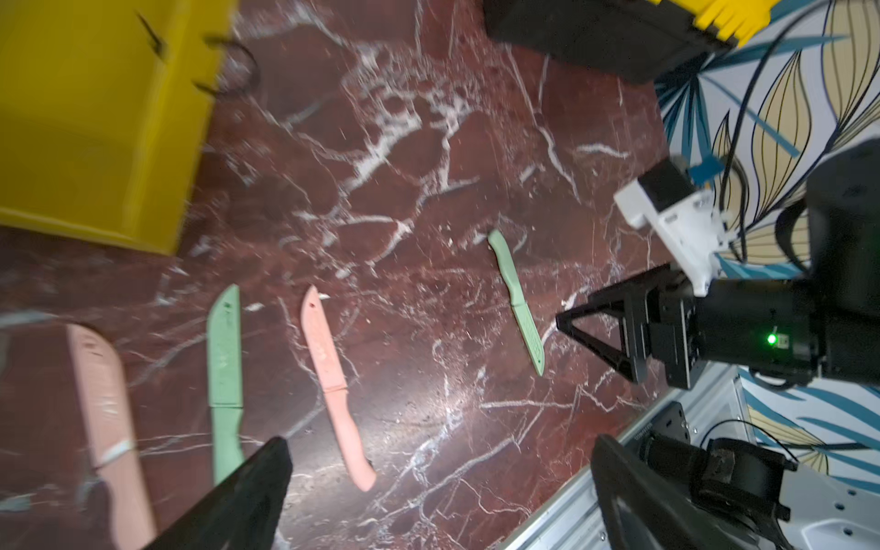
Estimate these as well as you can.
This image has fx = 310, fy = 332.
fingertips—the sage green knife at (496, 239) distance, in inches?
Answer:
roughly 11.0 in
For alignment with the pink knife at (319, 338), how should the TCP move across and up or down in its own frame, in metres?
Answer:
left by 0.102 m; down by 0.077 m
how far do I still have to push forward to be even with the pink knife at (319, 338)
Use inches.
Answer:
roughly 5.9 in
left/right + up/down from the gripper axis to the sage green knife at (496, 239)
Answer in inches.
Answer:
right by 2.6 in; down by 1.5 in
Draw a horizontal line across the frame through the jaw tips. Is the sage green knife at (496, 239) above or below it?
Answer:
above
